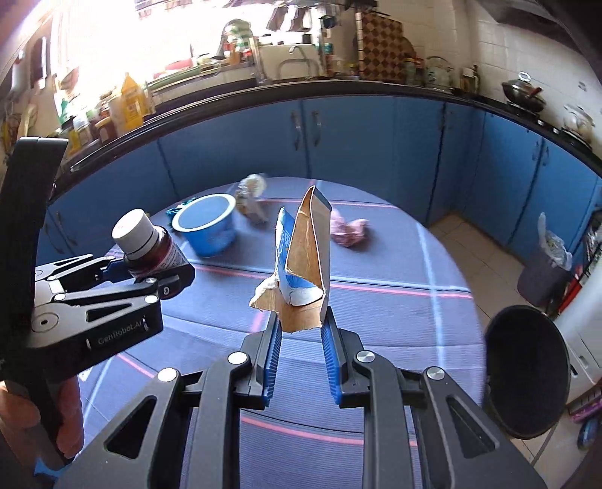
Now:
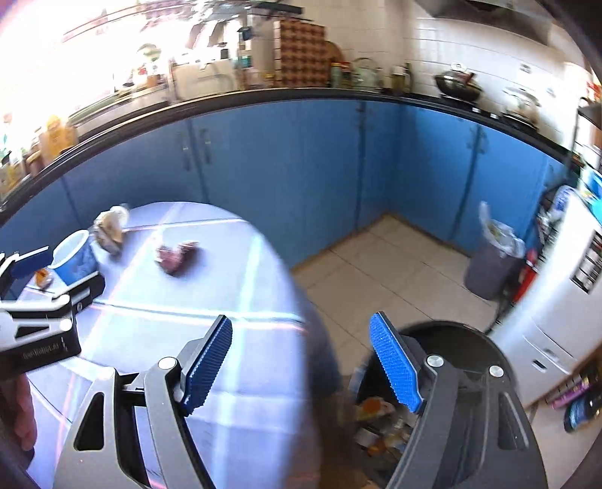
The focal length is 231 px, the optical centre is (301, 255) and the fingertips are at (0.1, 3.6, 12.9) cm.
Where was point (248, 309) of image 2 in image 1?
[435, 282]
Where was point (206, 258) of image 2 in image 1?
[381, 237]
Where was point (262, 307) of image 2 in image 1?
[445, 281]
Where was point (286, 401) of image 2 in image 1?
[479, 347]
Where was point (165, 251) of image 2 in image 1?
[349, 226]
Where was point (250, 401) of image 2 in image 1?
[457, 350]
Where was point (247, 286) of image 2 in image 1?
[428, 263]
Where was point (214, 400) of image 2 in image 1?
[432, 351]
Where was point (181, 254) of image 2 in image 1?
[363, 230]
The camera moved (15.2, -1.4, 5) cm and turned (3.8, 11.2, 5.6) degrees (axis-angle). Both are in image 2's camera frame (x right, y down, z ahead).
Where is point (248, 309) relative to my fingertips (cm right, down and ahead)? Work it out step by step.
Same point in image 1: (435, 282)
Lens distortion: too large to triangulate
Depth ≈ 19.2 cm
Right of the camera ≈ -4.6 cm
Down from the camera ≈ 4.7 cm
Offset = (right, down, depth) − fingertips = (-4.6, 4.7, 19.2) − (0.1, 3.6, 12.9) = (-4.7, 1.1, 6.3) cm
Between the fingers? no
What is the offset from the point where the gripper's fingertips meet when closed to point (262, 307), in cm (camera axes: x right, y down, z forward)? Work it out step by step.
Same point in image 1: (445, 281)
Lens distortion: too large to triangulate
Depth ≈ 19.4 cm
Right of the camera = (x − centre x) × depth / focal length = (262 − 301) × 19.4 / 231 = -3.3 cm
Down from the camera = (y − centre y) × depth / focal length = (307 − 255) × 19.4 / 231 = 4.4 cm
Offset = (right, down, depth) − fingertips = (-3.3, 4.4, 19.4) − (0.1, 3.6, 12.9) = (-3.4, 0.8, 6.5) cm
Between the fingers? no
